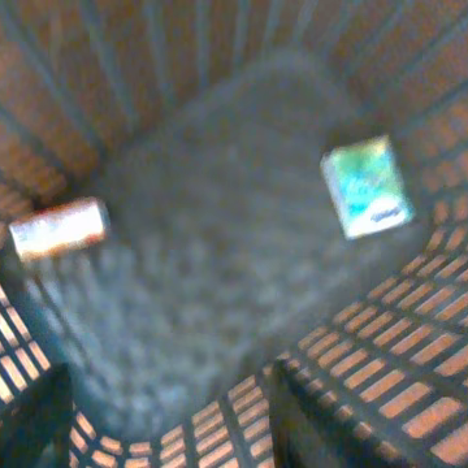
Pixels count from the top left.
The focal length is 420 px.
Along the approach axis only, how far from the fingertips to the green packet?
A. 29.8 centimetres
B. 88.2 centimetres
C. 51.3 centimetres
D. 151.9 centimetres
A

